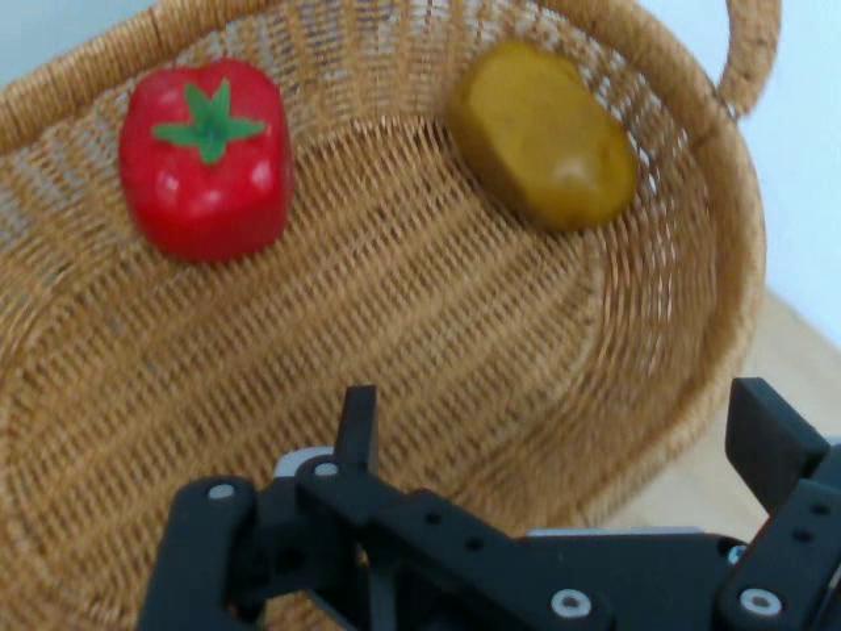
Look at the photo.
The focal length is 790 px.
Query: Does the potato at <547, 136> measure wider than 3 cm across?
A) No B) Yes
Result: B
Query: Guess the length of the potato at <547, 136>.
A) 15 cm B) 26 cm C) 45 cm D) 9 cm
Result: D
Query: Can you tell how far the potato at <547, 136> is from the camera?
A) 33 cm B) 15 cm
Result: A
Query: How much distance separates the camera from the tomato at <206, 158>?
A) 47 cm B) 20 cm C) 72 cm D) 30 cm
Result: D
